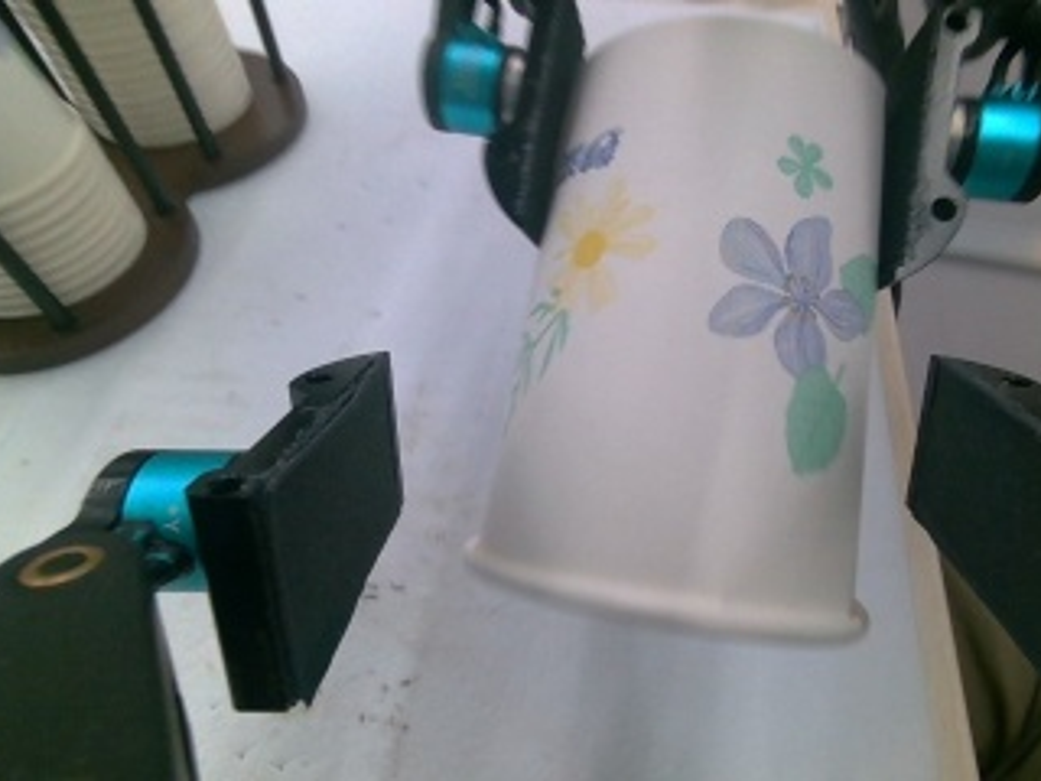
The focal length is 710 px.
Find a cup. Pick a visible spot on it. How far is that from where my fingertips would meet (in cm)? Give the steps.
Where the fingertips would meet: pixel (652, 437), depth ≈ 11.4 cm
Cup: pixel (675, 512), depth ≈ 9.0 cm
Forward = object depth − fingertip depth = 9.0 − 11.4 = -2.4 cm
Right of the fingertips ≈ 0.1 cm
Down from the fingertips ≈ 0.8 cm
Distance = √(forward² + right² + down²) = √((-2.4)² + 0.1² + 0.8²) = 2.5 cm
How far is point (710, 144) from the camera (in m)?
0.103
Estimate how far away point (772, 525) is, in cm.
9.1
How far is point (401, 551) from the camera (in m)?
0.218
